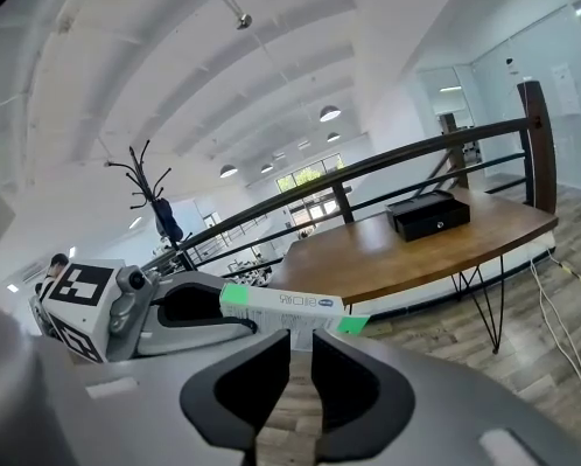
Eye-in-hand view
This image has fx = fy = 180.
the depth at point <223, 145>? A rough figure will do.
About 5.1 m
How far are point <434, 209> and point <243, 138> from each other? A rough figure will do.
About 5.7 m
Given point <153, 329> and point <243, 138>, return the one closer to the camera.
Point <153, 329>
